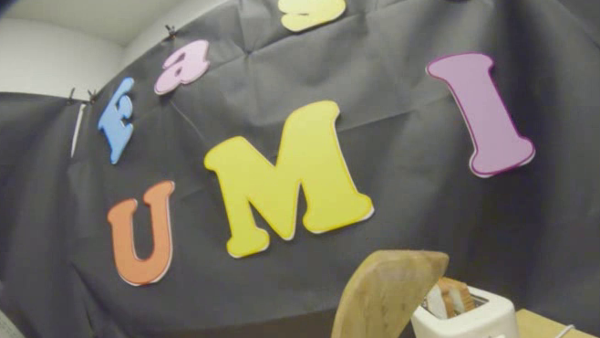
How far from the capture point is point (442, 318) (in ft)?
1.211

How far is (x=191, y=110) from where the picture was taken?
865 millimetres

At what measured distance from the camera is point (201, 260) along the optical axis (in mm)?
704

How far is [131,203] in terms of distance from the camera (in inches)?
34.18

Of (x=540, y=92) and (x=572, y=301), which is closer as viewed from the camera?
(x=572, y=301)

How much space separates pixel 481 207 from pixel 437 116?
0.760ft

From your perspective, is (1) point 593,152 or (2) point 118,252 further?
(2) point 118,252

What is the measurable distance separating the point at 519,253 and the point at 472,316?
0.269m

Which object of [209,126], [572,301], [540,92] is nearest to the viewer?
[572,301]

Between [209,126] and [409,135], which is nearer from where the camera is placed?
[409,135]

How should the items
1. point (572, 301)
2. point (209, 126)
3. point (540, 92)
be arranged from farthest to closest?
point (209, 126) > point (540, 92) > point (572, 301)

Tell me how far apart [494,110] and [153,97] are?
1035 millimetres

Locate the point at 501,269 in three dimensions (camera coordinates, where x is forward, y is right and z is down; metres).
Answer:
(0.474, 0.404, 0.210)

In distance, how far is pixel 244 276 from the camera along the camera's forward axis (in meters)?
0.648

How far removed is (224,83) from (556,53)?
34.66 inches

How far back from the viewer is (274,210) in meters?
0.661

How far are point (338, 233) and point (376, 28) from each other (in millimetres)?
597

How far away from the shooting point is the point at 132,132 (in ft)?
3.179

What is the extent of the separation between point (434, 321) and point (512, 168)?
0.383 meters

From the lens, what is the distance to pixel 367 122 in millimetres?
636

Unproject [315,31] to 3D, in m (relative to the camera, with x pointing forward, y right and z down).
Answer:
(0.775, 0.026, -0.448)

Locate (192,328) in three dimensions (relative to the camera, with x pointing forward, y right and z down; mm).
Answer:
(661, -308, 450)

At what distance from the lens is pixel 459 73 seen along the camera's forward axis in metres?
0.585
